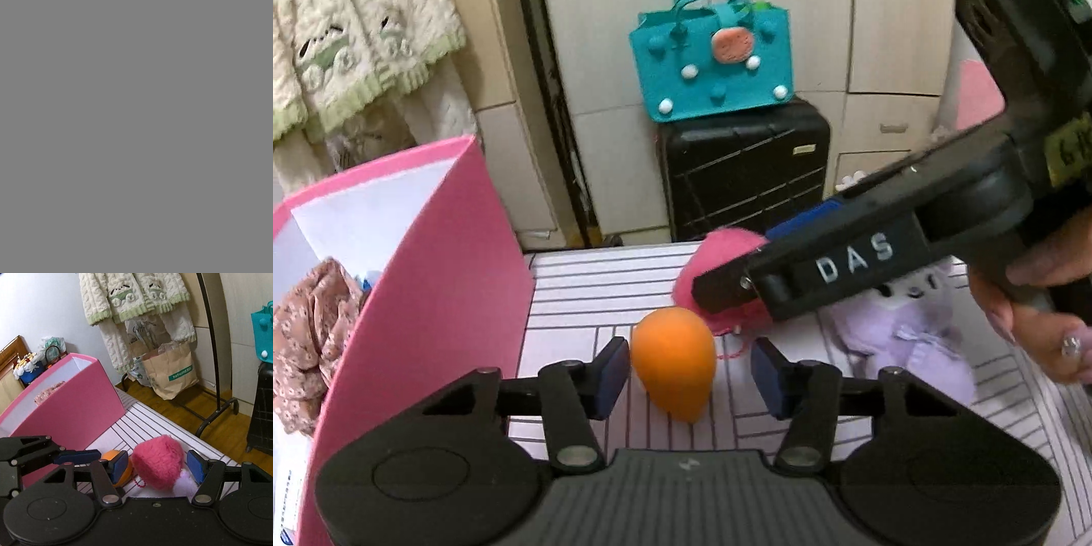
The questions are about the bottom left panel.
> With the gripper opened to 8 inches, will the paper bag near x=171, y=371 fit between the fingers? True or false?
false
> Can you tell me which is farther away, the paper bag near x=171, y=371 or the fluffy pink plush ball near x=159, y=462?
The paper bag, I'd say.
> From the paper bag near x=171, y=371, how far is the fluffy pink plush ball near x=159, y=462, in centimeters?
It's about 86.0 centimeters.
